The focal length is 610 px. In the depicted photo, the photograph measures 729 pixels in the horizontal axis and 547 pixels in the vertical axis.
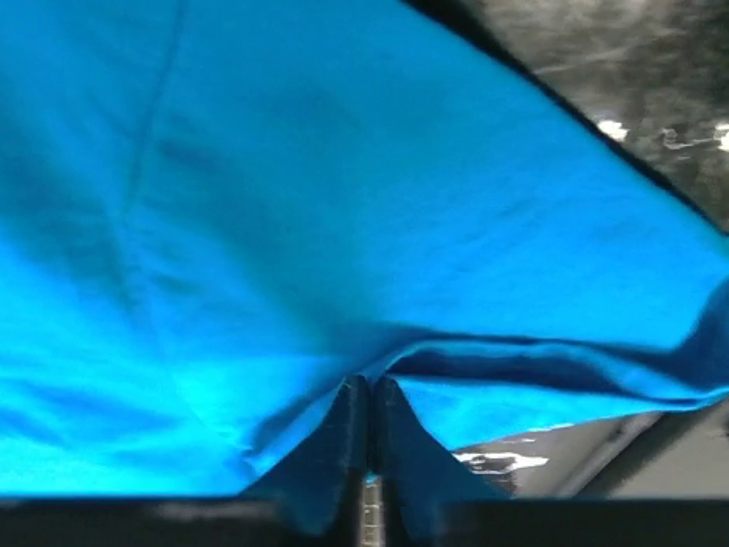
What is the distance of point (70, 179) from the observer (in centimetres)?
10.5

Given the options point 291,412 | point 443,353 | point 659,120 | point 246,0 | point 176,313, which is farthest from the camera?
point 291,412

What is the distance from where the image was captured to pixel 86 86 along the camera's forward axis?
0.294 ft

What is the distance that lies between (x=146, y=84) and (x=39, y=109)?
19 millimetres

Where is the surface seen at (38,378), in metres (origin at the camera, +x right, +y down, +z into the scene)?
(-0.088, 0.028, 0.163)

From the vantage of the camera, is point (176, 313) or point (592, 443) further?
point (592, 443)

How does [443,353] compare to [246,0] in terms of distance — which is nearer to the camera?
[246,0]

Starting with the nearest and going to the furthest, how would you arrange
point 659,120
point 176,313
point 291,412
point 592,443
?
point 659,120 → point 176,313 → point 291,412 → point 592,443

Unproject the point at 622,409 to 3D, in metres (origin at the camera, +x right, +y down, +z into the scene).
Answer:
(0.071, 0.037, 0.163)

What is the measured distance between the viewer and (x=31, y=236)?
0.372ft

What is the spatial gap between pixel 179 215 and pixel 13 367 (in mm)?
83

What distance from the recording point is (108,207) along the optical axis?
0.109m

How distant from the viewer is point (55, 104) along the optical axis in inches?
3.65

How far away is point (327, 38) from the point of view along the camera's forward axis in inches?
3.27

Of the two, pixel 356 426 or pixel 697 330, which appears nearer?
pixel 356 426

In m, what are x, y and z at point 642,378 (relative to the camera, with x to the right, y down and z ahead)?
(0.073, 0.028, 0.156)

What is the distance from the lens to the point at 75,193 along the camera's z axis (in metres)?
0.107

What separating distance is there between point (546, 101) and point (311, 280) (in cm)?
6.0

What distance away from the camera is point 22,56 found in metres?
0.086

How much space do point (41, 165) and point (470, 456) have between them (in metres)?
0.177

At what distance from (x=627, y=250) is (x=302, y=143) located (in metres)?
0.072

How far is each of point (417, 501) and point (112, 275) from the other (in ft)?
0.263

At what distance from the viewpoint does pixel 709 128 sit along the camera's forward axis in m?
0.100
